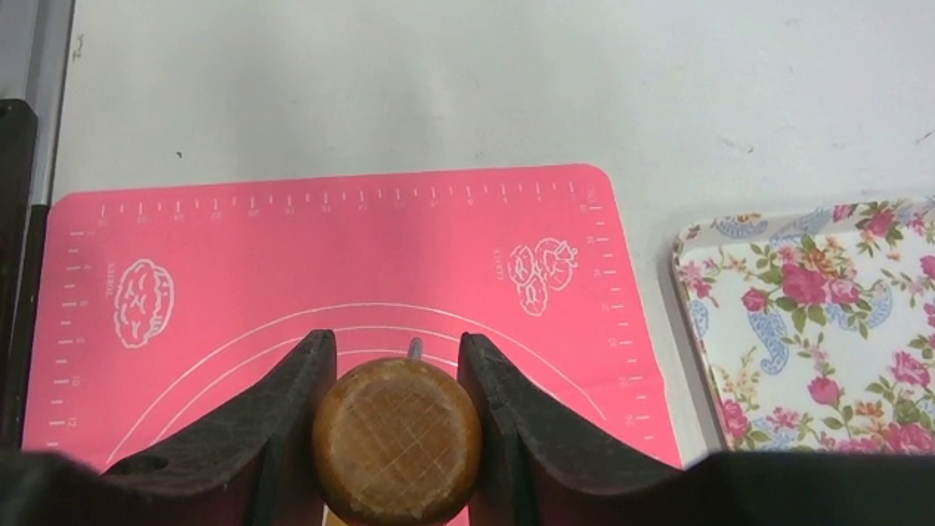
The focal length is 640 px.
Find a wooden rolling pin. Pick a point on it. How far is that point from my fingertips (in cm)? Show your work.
Where the fingertips would meet: at (395, 349), depth: about 14.9 cm
Wooden rolling pin: at (398, 433), depth: about 9.5 cm
Forward = object depth - fingertip depth = 9.5 - 14.9 = -5.4 cm
Right of the fingertips: about 0.1 cm
Down from the fingertips: about 0.6 cm
Total distance = sqrt(forward^2 + right^2 + down^2) = sqrt((-5.4)^2 + 0.1^2 + 0.6^2) = 5.4 cm
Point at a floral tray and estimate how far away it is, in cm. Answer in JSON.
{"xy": [863, 305], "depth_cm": 33.8}
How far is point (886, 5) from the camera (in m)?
0.434
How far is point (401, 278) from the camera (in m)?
0.331
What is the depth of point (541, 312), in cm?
32.9
